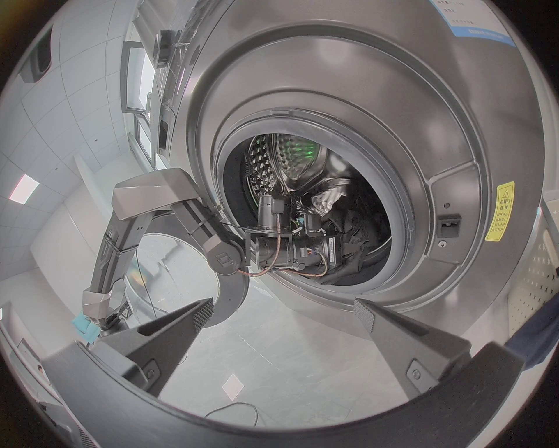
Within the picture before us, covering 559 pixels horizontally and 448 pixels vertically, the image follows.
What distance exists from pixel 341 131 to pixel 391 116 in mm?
39

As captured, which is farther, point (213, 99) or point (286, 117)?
point (213, 99)

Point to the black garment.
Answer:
[355,228]

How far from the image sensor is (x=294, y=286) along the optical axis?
1.256 ft

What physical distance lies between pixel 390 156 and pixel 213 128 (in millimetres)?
209

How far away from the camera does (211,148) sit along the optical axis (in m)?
0.210

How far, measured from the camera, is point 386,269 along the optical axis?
159 mm

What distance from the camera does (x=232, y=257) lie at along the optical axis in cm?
21.8

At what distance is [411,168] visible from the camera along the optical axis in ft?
0.282

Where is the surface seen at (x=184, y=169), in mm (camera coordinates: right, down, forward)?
(-216, -123, 299)

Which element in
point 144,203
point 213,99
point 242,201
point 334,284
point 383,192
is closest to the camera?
point 383,192

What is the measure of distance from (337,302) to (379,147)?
0.316 metres

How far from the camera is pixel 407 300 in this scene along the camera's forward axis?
0.166 meters

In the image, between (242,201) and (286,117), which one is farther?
(242,201)

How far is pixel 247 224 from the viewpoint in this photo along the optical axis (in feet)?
1.142

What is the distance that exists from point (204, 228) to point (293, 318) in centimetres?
58.2

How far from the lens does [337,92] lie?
83mm

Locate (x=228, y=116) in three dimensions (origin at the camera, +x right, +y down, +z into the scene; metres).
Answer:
(-0.061, -0.126, 0.150)
